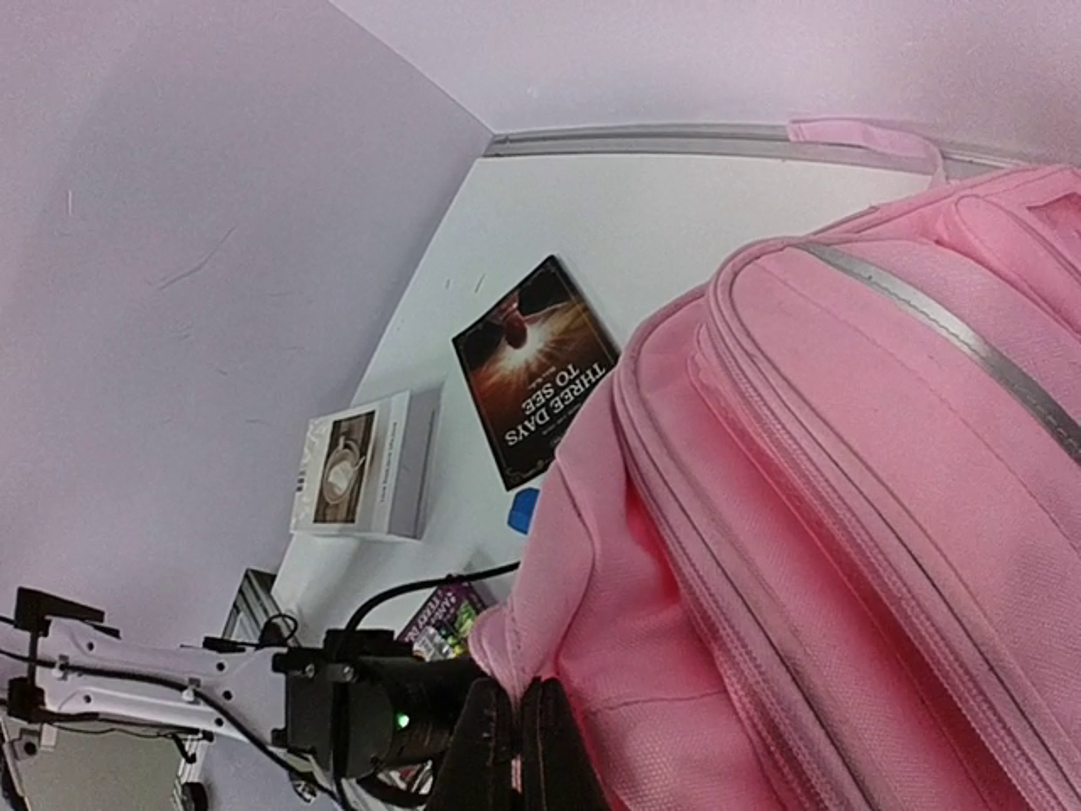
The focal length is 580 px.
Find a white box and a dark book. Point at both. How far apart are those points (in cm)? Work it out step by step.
White box: at (365, 451), depth ≈ 63.9 cm
Dark book: at (537, 350), depth ≈ 56.0 cm
Difference in the image plane ≈ 22.0 cm
Depth difference = 63.9 - 56.0 = 7.9 cm
Total distance = √(difference in the image plane² + depth difference²) = √(22.0² + 7.9²) = 23.4 cm
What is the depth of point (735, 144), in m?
0.51
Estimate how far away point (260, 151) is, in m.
0.62
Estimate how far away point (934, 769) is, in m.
0.10
